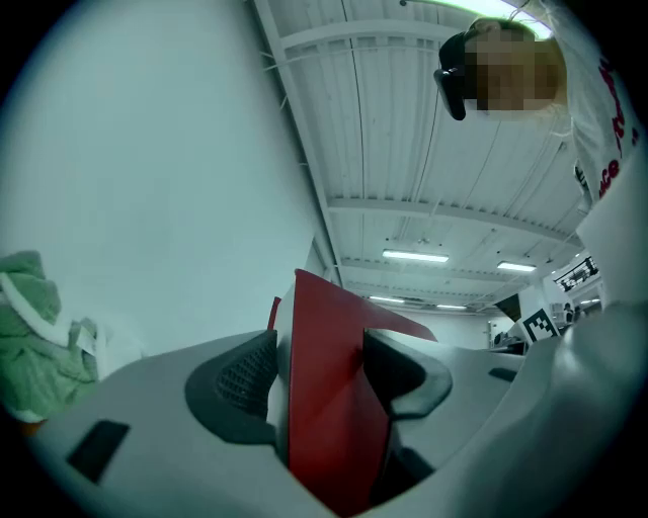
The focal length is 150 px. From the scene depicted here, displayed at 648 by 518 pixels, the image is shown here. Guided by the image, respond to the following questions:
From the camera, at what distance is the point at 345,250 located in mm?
3565

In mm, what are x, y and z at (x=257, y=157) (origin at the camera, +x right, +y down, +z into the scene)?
(-499, -771, 1007)

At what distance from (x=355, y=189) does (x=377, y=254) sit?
70.78 inches

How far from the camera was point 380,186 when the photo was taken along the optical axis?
74.52 inches

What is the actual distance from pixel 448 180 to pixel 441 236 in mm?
1183

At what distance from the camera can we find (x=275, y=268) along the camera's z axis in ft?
4.771

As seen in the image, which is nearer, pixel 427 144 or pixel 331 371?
pixel 331 371

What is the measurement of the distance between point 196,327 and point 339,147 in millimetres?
2099

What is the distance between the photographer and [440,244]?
2508 millimetres

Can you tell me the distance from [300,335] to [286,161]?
66.44 inches

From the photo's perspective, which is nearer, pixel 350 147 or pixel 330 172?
pixel 350 147

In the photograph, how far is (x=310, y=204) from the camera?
6.940ft

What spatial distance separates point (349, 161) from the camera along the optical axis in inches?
66.30

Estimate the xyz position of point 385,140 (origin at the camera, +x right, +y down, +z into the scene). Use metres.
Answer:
(0.677, -1.266, 1.349)

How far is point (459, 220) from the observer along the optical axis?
1686mm

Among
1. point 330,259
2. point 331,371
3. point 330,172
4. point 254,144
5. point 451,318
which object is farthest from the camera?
point 451,318

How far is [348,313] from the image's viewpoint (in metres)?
0.120
